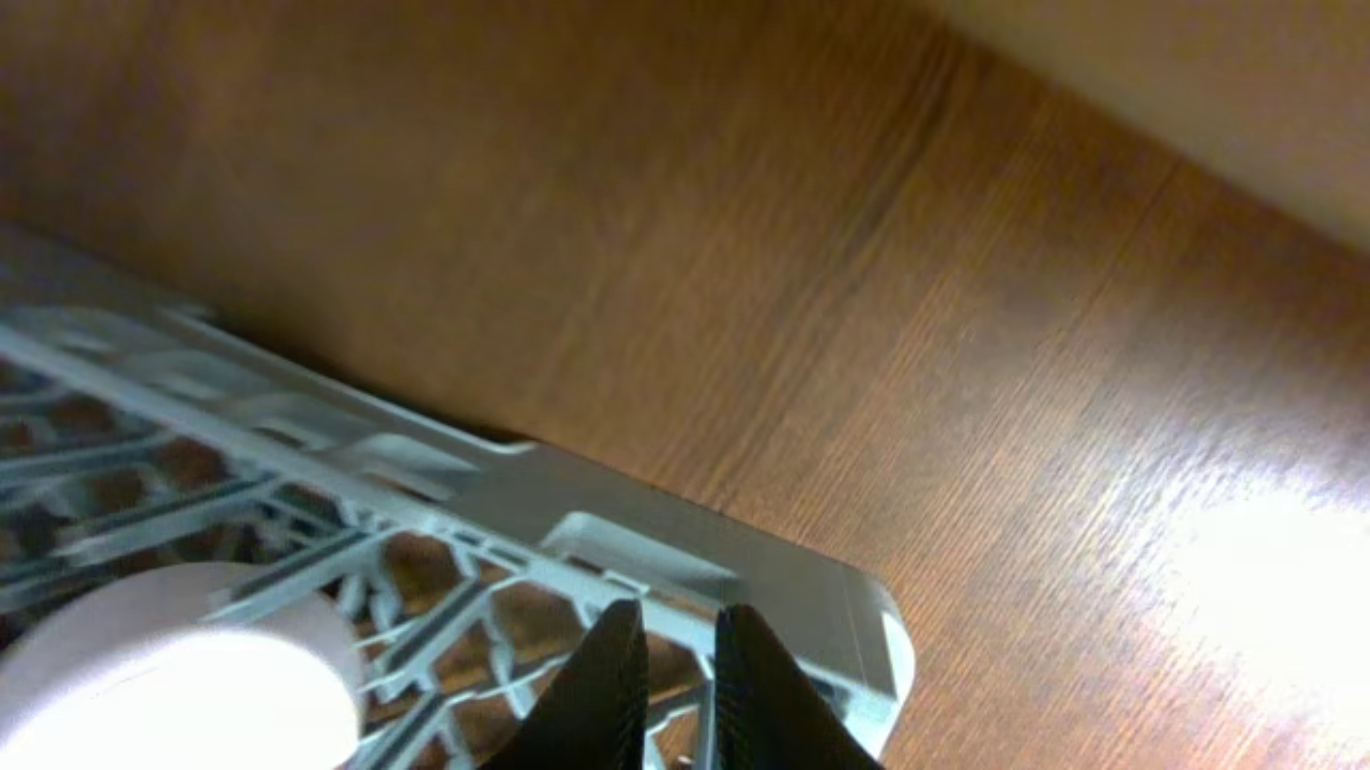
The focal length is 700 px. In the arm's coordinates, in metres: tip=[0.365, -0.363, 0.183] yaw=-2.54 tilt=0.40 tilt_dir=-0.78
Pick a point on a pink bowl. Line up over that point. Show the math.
Pink bowl: at (174, 674)
Going straight down, the gripper lands at: (717, 453)
Offset right in the picture ~ -0.143 m
Offset up in the picture ~ -0.047 m
Picture right, in the arm's axes = (cos(yaw), sin(yaw)) = (cos(-2.54), sin(-2.54)) = (-0.824, -0.566)
Picture up, in the arm's axes = (-sin(yaw), cos(yaw)) = (0.566, -0.824)
Move = offset right * picture right + offset up * picture up = -0.143 * (-0.824, -0.566) + (-0.047) * (0.566, -0.824) = (0.091, 0.120) m
Goal = tip + move = (0.365, -0.363) + (0.091, 0.120) = (0.456, -0.243) m
Length of the move = sqrt(0.091**2 + 0.120**2) = 0.151 m
Lined up before the move (within 0.02 m)? 0.151 >= 0.02, so no
